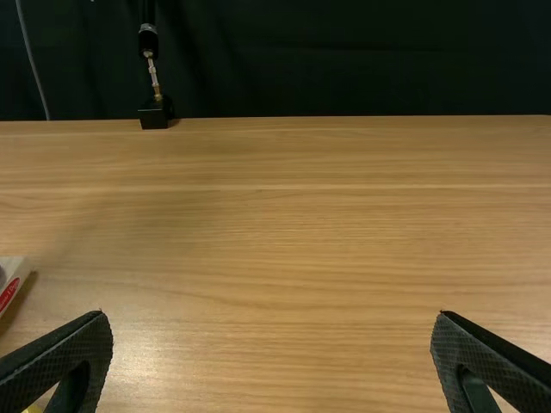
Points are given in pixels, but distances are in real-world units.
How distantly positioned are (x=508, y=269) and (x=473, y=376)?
0.277 metres

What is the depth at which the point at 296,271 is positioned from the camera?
30.4 cm

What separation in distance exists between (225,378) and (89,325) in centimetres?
16.7

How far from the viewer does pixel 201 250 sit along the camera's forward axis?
0.329m

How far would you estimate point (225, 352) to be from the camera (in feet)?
0.794

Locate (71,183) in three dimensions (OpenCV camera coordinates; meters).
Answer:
(-0.264, -0.032, 0.441)

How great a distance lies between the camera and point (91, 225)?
0.367 meters

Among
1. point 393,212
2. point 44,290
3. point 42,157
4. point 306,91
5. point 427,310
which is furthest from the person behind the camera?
point 306,91

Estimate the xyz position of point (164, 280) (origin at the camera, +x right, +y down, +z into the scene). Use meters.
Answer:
(-0.094, 0.065, 0.300)

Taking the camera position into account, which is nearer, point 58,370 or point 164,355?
point 58,370

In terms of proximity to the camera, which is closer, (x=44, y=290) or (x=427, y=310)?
(x=427, y=310)

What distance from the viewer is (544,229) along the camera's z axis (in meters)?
0.339

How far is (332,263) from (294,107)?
18.20 inches

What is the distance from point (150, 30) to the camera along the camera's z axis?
1.786 ft

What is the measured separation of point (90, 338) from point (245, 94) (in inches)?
25.98

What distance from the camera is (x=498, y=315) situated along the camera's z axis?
0.851 ft

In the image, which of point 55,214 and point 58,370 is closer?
point 58,370

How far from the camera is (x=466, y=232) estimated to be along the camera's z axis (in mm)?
339

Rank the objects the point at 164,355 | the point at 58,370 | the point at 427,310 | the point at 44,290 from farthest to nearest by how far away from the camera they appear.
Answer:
the point at 44,290
the point at 427,310
the point at 164,355
the point at 58,370

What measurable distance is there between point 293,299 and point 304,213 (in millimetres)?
119

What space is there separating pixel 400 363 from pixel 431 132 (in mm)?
416

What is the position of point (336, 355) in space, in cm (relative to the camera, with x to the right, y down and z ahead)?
(4.7, 10.6, 23.8)

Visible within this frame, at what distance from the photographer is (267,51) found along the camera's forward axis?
0.639 m
